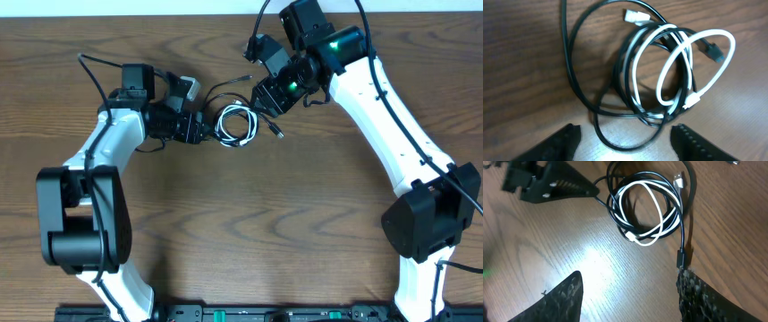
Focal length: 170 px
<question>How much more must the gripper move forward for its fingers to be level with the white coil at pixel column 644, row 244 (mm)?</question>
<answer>167mm.</answer>
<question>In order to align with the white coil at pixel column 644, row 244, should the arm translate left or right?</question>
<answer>Right.</answer>
